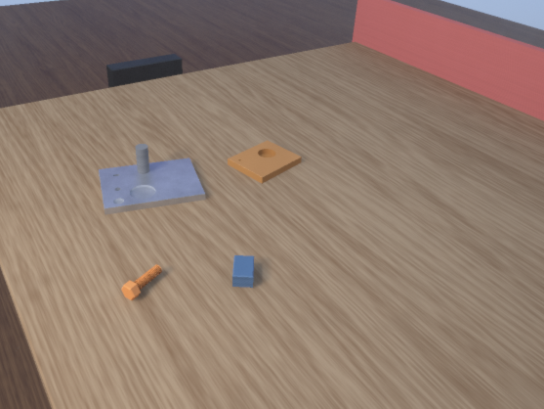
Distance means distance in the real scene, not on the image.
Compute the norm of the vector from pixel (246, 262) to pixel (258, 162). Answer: about 25 centimeters
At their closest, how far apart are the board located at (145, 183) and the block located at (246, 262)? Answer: about 15 centimeters
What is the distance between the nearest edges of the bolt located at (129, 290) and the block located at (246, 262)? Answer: about 9 centimeters
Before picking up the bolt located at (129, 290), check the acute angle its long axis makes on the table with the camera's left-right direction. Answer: about 57 degrees
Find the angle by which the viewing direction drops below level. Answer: about 35 degrees
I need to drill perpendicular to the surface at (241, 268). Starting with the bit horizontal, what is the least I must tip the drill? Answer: about 90 degrees
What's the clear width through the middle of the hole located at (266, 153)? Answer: about 3 centimeters
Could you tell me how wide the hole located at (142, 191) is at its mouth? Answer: about 4 centimeters
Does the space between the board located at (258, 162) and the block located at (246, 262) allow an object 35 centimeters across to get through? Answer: no
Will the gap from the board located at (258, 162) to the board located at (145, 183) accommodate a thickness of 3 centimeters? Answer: yes
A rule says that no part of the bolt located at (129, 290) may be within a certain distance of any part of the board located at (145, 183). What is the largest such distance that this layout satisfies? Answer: about 14 centimeters
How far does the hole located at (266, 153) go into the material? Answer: about 1 centimeter
